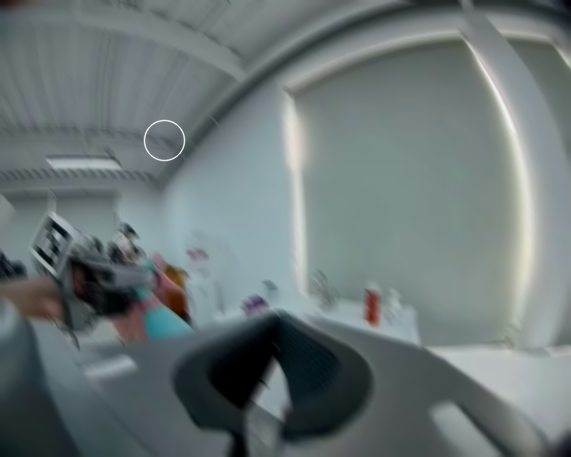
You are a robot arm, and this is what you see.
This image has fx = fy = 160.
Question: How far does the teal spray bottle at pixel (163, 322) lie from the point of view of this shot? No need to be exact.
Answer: 18 centimetres

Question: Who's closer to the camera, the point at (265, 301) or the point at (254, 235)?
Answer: the point at (265, 301)

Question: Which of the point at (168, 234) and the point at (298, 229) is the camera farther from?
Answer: the point at (168, 234)

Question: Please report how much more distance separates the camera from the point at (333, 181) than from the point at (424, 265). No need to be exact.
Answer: 32 centimetres

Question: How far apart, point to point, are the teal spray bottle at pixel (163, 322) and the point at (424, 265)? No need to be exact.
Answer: 113 centimetres

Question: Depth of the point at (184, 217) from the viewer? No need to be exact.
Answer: 234 centimetres

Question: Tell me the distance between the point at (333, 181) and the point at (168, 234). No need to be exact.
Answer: 350 centimetres

